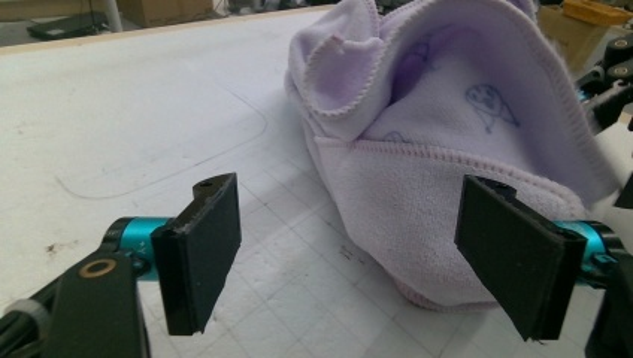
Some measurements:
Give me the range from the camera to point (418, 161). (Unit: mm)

Approx. 144 millimeters.

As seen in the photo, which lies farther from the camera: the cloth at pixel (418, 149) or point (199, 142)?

Point (199, 142).

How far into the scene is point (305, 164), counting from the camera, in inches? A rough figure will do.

Approx. 9 inches.

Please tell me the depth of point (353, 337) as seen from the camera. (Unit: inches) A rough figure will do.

Approx. 6 inches.

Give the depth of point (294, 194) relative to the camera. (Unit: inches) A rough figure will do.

Approx. 8 inches.

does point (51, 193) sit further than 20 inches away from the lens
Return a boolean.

False

